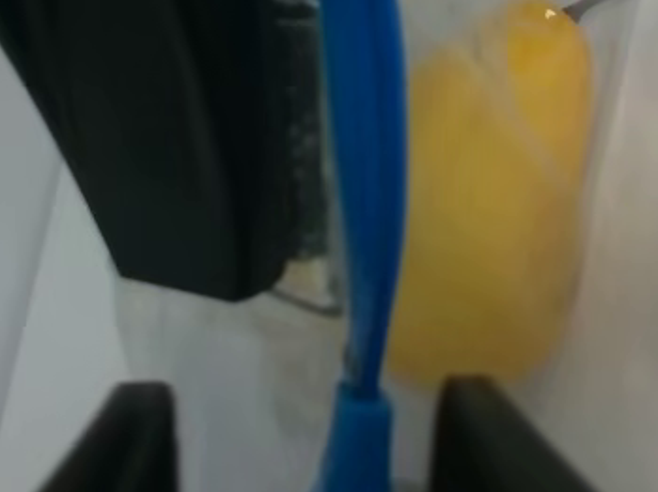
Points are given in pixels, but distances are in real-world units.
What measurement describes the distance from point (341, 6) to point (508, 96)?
0.408 feet

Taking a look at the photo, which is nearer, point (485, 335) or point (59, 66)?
point (59, 66)

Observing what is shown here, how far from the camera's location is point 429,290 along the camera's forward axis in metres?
0.231

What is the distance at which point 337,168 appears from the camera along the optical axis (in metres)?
0.113

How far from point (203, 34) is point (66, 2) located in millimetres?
18

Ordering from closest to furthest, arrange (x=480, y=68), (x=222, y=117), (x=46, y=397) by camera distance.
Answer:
(x=222, y=117) < (x=480, y=68) < (x=46, y=397)

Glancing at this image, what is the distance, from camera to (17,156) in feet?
1.547

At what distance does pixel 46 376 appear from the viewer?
0.462 metres

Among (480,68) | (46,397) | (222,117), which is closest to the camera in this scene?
(222,117)

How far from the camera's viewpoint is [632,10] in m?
0.267

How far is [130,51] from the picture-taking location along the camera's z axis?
0.107 meters

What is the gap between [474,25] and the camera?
23.0 centimetres

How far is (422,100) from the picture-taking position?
22.8 cm

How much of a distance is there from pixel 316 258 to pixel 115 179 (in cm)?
2.3

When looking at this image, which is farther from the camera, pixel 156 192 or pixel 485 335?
pixel 485 335

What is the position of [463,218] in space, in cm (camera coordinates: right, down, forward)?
(2.6, -0.5, 22.4)

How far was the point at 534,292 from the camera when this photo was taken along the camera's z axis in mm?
239

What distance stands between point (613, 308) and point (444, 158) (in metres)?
0.064

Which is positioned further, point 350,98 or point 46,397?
point 46,397

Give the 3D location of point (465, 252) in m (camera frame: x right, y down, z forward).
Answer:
(0.027, 0.001, 0.227)

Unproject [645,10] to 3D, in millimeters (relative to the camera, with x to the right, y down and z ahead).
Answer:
(72, -54, 265)

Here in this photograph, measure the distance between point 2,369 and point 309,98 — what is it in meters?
0.399
